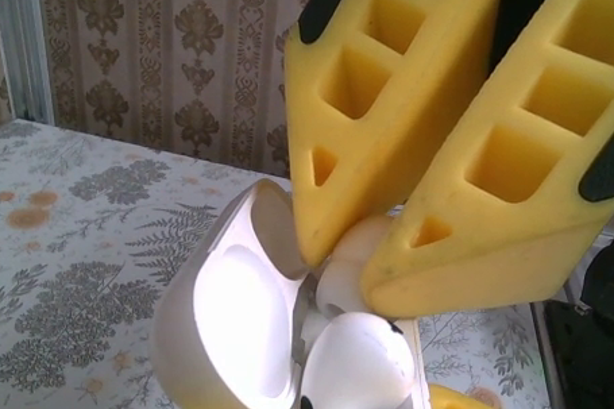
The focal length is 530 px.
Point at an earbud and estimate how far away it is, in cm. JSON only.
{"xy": [358, 374], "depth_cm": 6.9}
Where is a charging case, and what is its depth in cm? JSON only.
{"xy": [239, 320], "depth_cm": 6.8}
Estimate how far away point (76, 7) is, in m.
0.71
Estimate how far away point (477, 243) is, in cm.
7.5
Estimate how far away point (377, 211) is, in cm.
9.8
